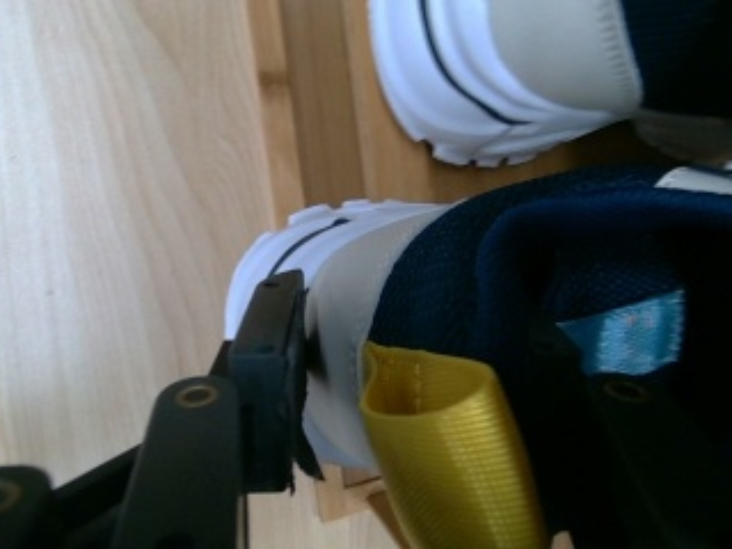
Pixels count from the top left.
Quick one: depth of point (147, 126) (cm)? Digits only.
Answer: 31.2
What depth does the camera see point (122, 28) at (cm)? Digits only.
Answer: 30.3
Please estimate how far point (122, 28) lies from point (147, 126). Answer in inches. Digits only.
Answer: 2.4
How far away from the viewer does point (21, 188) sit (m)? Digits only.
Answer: 0.292
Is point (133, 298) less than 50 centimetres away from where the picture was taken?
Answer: Yes
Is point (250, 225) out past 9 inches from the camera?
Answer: Yes
